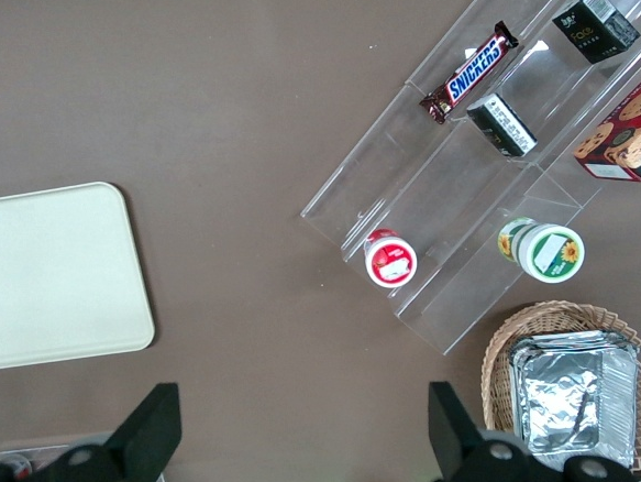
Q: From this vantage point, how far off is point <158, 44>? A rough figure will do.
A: 58 cm
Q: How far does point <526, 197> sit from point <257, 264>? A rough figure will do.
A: 38 cm
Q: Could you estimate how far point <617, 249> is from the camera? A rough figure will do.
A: 61 cm
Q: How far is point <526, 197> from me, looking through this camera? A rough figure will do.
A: 57 cm
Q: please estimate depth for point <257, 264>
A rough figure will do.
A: 64 cm
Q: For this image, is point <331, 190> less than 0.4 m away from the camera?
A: No
